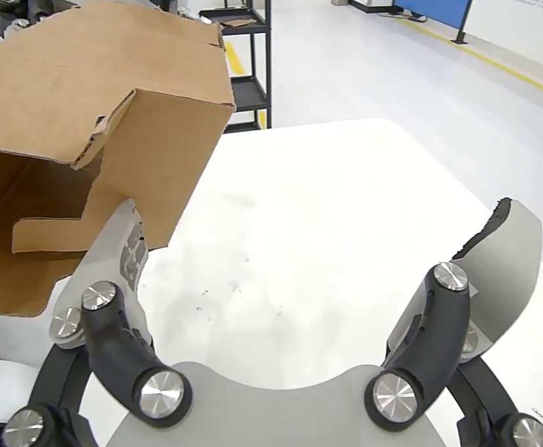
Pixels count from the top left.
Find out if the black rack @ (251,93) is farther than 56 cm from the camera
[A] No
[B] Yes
B
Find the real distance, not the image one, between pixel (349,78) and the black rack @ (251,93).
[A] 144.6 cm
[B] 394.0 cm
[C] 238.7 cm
A
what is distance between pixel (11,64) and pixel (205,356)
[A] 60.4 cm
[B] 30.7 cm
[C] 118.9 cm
B
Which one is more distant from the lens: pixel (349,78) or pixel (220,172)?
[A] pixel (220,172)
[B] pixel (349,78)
B
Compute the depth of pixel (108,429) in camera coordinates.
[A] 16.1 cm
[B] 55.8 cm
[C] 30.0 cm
C
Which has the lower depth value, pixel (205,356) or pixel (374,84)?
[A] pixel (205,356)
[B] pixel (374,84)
A
